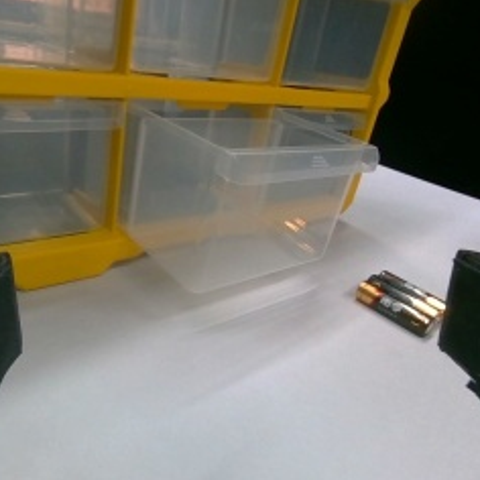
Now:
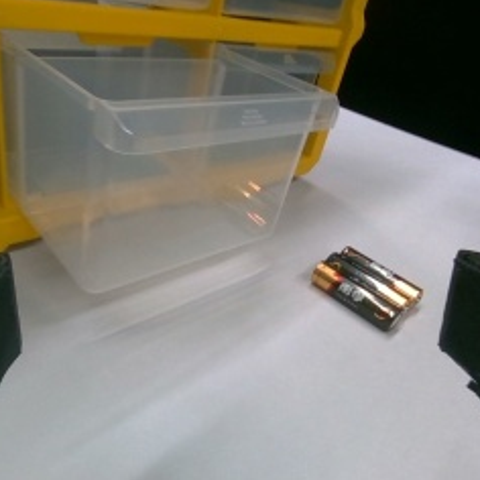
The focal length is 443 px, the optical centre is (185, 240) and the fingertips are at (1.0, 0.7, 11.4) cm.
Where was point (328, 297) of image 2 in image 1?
[371, 310]
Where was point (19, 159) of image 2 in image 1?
[133, 194]
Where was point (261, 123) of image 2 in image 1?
[325, 165]
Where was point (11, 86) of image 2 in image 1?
[134, 139]
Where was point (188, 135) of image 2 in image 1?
[275, 173]
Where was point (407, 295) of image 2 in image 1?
[438, 308]
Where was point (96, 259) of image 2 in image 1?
[201, 267]
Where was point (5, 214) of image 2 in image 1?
[113, 236]
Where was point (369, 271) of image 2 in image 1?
[404, 289]
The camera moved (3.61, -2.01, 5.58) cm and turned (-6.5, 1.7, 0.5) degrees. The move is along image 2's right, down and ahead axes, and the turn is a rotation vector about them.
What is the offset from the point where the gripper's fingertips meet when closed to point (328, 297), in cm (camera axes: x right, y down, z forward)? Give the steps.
In image 1: (371, 310)
Lens distortion: small
Corrected for the turn = (371, 310) rotated by (6.5, -1.7, -0.5) degrees = (354, 257)
Disparity in y = 257 - 297 = -40 px
Pixels from centre = 257 - 240 = 17 px
Depth = (focal length * move down - pixels from centre * move ahead) / disparity = (443 * (-2.01) - 17 * 5.58) / (-40) = (-890.43 - 94.86) / (-40) = -985.29 / (-40) = 24.6 cm
Right of the camera = (x - centre x) * depth / focal length = (328 - 185) * 24.6 / 443 = 7.9 cm
Down from the camera = (y - centre y) * depth / focal length = (297 - 240) * 24.6 / 443 = 3.2 cm
From the fingertips = (right, down, depth) - fingertips = (7.9, 3.2, 24.6) - (1.0, 0.7, 11.4) = (6.9, 2.5, 13.2) cm
If I closed now, would that point be between the fingertips? no
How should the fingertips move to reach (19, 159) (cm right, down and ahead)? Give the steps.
In image 1: (133, 194)
Lens distortion: small
Corrected for the turn = (133, 194) rotated by (6.5, -1.7, -0.5) degrees = (118, 143)
Disparity in x = 118 - 19 = 99 px
Pixels from centre = 118 - 185 = -67 px
Depth = (focal length * move right - pixels from centre * move ahead) / disparity = (443 * 3.61 - (-67) * 5.58) / 99 = (1599.23 - (-373.86)) / 99 = 1973.09 / 99 = 19.9 cm
Right of the camera = (x - centre x) * depth / focal length = (19 - 185) * 19.9 / 443 = -7.5 cm
Down from the camera = (y - centre y) * depth / focal length = (159 - 240) * 19.9 / 443 = -3.6 cm
From the fingertips = (right, down, depth) - fingertips = (-7.5, -3.6, 19.9) - (1.0, 0.7, 11.4) = (-8.5, -4.3, 8.5) cm
If I closed now, would that point be between the fingertips? no
